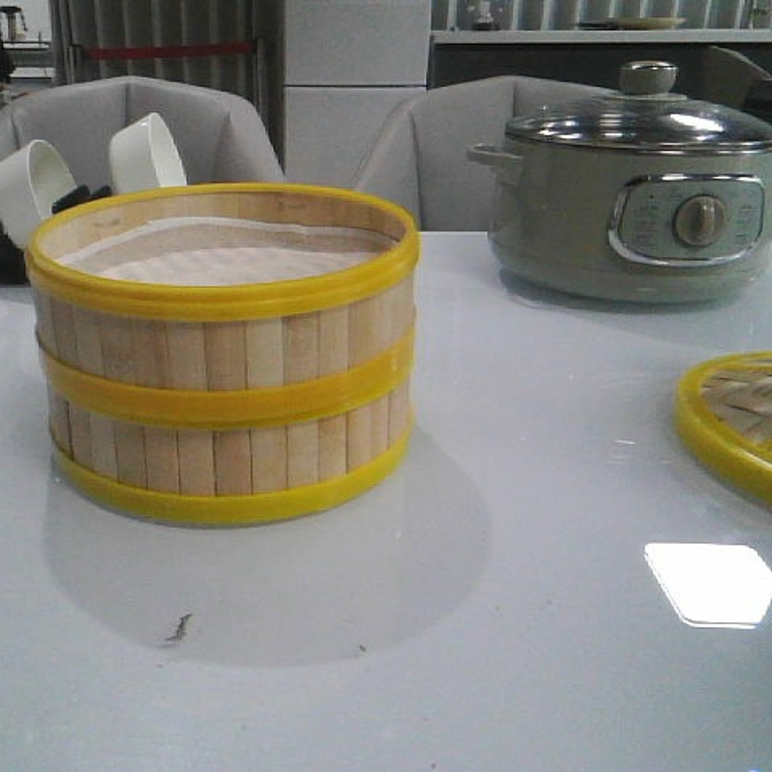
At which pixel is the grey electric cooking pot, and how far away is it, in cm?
(637, 193), 63.3 cm
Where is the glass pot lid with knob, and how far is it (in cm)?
(647, 110), 70.1 cm
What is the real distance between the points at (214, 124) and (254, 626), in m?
0.86
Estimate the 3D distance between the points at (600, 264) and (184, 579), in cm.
47.1
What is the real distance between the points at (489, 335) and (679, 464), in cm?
21.9
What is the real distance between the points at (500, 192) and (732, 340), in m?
0.23
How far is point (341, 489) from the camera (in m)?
0.41
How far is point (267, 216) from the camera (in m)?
0.55
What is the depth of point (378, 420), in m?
0.42
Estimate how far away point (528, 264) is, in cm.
70.8
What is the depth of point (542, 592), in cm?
36.0
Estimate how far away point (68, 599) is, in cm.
35.8
